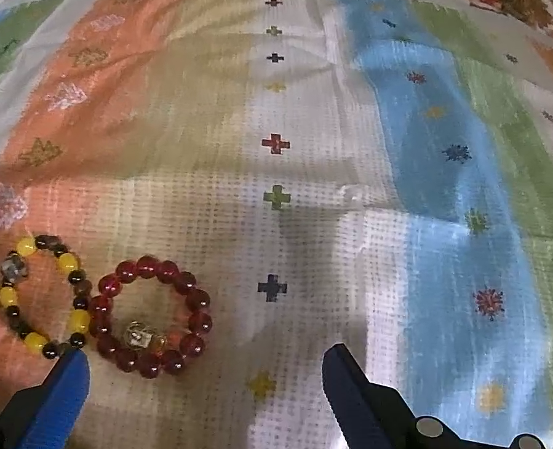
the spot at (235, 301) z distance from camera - 20.6 centimeters
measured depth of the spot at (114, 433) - 16.2 centimeters
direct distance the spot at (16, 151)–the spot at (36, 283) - 13.5 centimeters
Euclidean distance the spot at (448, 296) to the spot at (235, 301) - 13.0 centimeters
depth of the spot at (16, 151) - 26.1 centimeters
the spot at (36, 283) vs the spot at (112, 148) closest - the spot at (36, 283)
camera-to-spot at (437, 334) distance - 20.0 centimeters
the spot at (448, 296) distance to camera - 21.3 centimeters
